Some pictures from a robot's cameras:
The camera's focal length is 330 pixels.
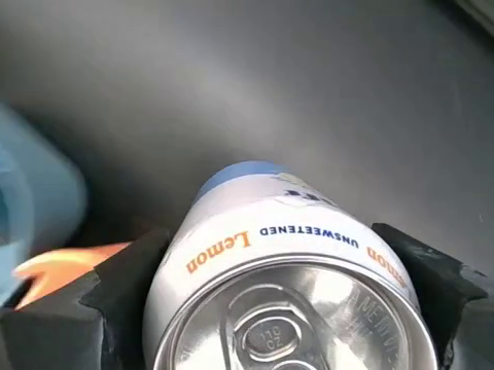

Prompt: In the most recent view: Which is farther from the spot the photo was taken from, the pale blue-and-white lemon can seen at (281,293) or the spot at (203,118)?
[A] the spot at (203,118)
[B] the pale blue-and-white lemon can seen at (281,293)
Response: A

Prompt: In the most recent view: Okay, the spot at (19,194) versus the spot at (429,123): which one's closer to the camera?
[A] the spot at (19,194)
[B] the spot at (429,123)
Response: A

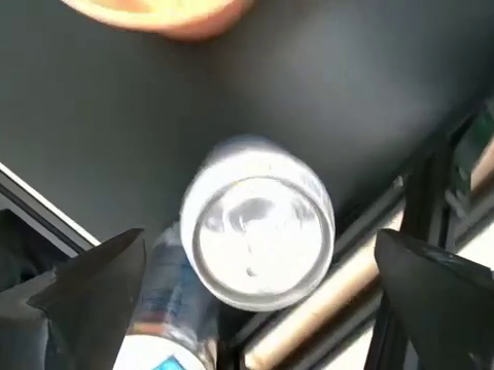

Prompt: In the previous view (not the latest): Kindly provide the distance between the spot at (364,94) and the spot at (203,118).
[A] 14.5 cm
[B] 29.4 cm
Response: A

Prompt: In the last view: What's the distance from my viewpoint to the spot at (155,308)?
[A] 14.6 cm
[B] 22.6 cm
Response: A

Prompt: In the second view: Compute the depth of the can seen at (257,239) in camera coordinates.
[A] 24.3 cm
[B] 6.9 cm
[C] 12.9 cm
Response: C

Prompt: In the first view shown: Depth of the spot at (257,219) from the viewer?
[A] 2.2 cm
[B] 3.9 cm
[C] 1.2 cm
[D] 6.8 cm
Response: D

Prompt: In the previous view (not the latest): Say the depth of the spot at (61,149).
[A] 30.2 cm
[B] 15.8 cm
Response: A

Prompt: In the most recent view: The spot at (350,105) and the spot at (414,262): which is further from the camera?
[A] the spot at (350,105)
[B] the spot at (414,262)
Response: A

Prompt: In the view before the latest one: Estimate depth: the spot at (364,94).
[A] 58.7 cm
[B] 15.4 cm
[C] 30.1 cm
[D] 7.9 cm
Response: C

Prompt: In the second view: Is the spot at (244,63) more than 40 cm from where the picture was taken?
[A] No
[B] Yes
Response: A

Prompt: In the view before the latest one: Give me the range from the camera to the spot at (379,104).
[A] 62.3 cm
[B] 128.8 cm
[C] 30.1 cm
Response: C

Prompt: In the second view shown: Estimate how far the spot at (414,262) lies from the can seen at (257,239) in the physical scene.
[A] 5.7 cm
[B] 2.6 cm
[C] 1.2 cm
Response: A

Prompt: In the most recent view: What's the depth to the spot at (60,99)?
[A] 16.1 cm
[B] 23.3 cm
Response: B

